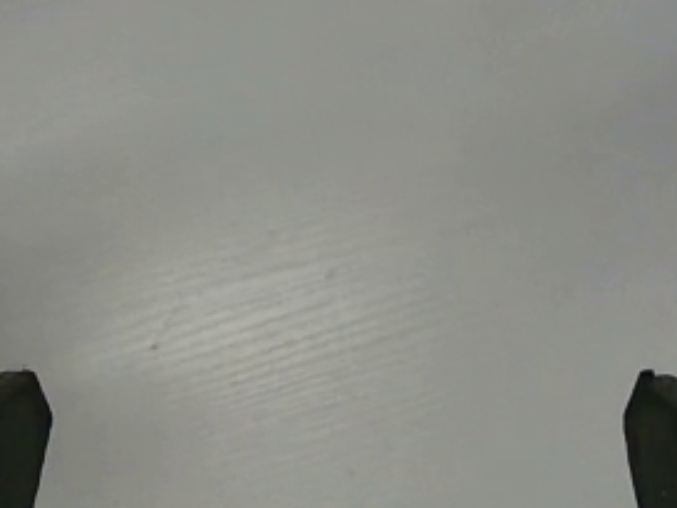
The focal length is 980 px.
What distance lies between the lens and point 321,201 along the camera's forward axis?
14.87 inches

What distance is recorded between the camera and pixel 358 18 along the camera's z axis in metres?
0.396

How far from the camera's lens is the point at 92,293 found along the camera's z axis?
39.2 centimetres

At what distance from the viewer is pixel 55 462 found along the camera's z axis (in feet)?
1.232

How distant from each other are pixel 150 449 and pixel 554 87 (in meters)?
0.204

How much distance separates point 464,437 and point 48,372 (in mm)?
167

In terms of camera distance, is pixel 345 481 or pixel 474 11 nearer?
pixel 345 481

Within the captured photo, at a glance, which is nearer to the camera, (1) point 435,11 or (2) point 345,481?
(2) point 345,481

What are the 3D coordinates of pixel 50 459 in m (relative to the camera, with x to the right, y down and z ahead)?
(-0.111, 0.080, 0.376)

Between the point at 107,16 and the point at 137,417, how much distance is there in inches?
6.99

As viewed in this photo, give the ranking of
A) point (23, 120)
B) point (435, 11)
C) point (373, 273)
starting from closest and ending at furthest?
point (373, 273) → point (435, 11) → point (23, 120)

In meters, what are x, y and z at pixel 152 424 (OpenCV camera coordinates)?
(-0.070, 0.065, 0.370)

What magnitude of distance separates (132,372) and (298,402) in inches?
2.70

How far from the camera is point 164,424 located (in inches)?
14.51

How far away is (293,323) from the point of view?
14.44 inches

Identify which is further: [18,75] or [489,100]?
[18,75]

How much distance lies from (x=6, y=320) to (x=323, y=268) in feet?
0.443

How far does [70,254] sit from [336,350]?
0.121m

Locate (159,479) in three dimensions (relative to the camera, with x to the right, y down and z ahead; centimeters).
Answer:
(-6.7, 8.4, 36.3)

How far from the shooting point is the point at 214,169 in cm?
39.3

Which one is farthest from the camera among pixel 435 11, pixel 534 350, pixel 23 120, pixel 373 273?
pixel 23 120

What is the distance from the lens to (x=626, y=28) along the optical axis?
36.6 centimetres

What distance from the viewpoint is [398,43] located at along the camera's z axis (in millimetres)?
389
